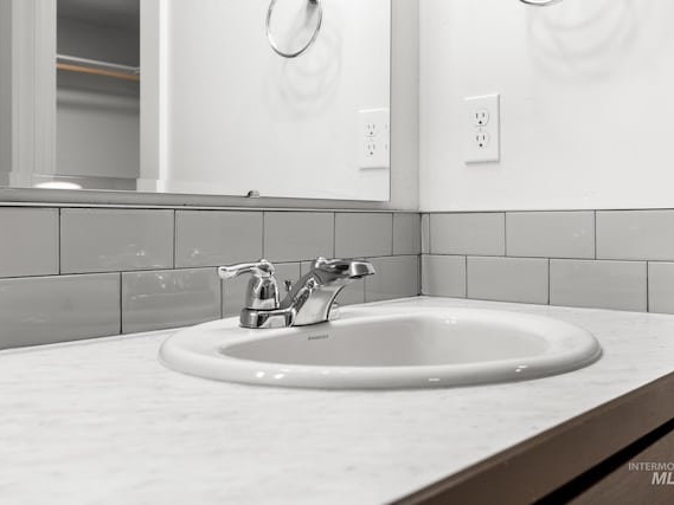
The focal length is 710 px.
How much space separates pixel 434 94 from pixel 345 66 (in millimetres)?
228

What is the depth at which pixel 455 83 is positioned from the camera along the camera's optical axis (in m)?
1.48

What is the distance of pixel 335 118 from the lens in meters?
1.37

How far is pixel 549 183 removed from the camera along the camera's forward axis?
134 cm

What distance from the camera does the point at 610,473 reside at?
0.62 meters

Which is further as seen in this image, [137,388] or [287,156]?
[287,156]

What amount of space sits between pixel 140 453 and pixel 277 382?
7.9 inches

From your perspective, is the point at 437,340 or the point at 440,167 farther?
the point at 440,167

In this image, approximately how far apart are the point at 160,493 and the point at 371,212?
1.03 metres

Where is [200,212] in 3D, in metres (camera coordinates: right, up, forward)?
(-0.20, 0.06, 1.06)

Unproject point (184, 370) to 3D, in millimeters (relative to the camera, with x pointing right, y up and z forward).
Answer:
(-155, -120, 719)

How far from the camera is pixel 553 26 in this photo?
1.33 meters

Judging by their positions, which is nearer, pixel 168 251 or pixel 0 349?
pixel 0 349

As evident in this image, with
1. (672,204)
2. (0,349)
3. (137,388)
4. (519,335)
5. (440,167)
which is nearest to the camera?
(137,388)

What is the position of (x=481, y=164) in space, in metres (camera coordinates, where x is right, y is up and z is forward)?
(0.29, 0.18, 1.43)

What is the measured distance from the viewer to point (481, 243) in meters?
1.43

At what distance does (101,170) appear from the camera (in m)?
0.94

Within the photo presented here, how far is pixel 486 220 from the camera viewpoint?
1419 millimetres

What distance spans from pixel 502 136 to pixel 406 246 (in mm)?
297

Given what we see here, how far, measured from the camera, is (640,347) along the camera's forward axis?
893mm

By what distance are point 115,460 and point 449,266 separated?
1099 mm

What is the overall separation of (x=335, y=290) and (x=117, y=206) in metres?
0.32

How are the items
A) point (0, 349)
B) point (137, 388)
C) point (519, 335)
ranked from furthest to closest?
point (519, 335) → point (0, 349) → point (137, 388)
